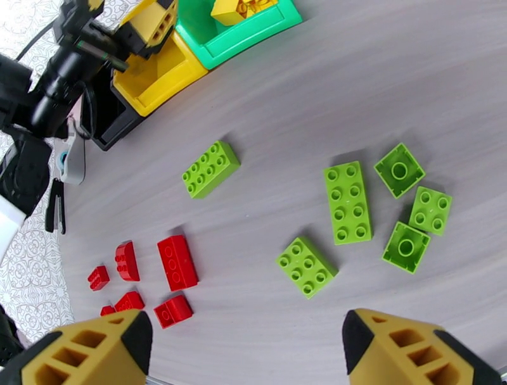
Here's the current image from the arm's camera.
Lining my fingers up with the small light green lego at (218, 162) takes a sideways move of 4 centimetres to the left.
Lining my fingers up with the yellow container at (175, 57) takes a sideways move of 11 centimetres to the left.
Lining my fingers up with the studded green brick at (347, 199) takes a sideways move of 7 centimetres to the right.
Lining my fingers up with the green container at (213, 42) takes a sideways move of 4 centimetres to the left.
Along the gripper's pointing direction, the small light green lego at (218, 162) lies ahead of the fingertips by 20 centimetres.
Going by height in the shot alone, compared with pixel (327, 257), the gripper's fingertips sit lower.
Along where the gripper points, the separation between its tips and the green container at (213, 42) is 24 centimetres.
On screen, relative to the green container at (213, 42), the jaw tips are lower.
